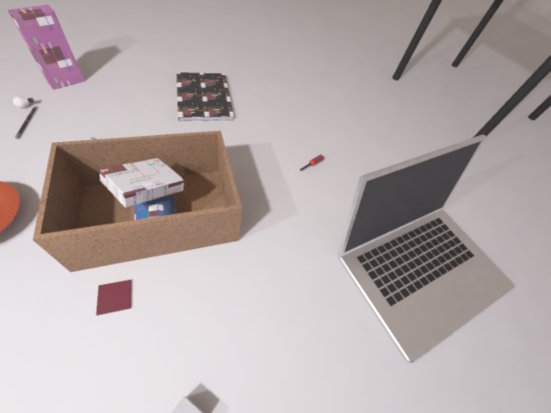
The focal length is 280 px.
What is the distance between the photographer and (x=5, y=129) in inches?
25.39

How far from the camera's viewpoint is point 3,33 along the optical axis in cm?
85.8

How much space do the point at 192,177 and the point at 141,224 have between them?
232 millimetres

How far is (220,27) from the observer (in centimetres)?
110.0

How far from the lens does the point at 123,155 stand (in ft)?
1.803

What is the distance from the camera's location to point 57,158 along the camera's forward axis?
486 mm

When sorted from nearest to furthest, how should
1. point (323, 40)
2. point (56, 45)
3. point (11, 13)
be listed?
point (11, 13) → point (56, 45) → point (323, 40)

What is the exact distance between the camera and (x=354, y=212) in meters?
0.490

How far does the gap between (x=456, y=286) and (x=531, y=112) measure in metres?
0.973

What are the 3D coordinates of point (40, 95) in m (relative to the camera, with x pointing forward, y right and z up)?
(0.725, -0.617, 0.290)

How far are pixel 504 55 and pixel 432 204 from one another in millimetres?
1321

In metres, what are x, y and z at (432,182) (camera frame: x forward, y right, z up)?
(0.572, 0.324, 0.049)

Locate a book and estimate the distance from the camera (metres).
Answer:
(203, 97), 0.806 metres

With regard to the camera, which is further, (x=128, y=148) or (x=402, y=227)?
(x=402, y=227)

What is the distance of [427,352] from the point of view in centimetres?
49.1

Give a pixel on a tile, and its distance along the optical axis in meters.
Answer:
(114, 297), 0.470 meters

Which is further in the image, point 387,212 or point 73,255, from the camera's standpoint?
point 387,212

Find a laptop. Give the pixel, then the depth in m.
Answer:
(418, 251), 0.609 m

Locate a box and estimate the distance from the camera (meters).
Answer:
[47,45], 0.676 meters

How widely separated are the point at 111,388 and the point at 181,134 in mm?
439

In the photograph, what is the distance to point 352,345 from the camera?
488 millimetres
